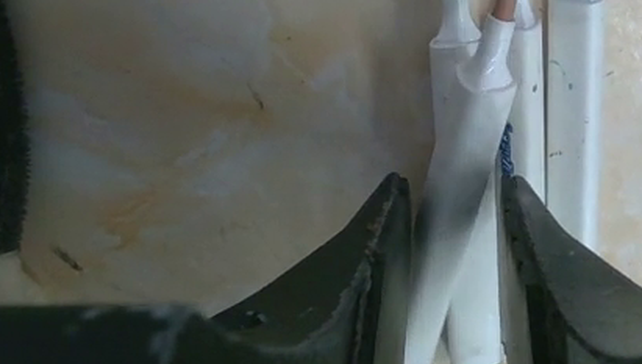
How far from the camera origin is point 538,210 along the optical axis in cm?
11.6

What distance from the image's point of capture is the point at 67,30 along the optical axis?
14.3 cm

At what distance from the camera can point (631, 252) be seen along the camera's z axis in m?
0.17

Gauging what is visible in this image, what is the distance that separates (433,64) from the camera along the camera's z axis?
0.462ft

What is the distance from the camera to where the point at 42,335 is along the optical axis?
38mm

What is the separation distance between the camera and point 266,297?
8.9 centimetres

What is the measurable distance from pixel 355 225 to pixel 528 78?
54 mm

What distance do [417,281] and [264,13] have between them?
0.07 meters

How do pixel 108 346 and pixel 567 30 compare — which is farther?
pixel 567 30

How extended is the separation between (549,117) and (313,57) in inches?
2.12

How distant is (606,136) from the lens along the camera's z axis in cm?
15.9

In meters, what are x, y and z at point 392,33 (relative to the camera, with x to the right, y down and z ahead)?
(0.016, -0.032, 0.145)

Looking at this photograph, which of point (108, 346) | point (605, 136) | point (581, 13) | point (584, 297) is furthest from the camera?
point (605, 136)

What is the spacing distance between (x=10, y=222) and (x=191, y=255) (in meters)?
0.04

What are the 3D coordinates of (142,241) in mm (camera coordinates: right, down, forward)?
(-39, 13, 165)

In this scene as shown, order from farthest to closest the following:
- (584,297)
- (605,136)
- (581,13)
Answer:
(605,136) > (581,13) > (584,297)

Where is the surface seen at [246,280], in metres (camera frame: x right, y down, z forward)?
(-0.017, 0.023, 0.171)

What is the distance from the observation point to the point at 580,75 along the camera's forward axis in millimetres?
139

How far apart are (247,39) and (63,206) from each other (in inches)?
2.15

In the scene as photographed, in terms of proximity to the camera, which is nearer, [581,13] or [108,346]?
[108,346]

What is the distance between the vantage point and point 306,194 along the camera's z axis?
162 mm

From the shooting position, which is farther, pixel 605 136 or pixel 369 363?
pixel 605 136

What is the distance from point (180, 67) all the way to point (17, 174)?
0.04m
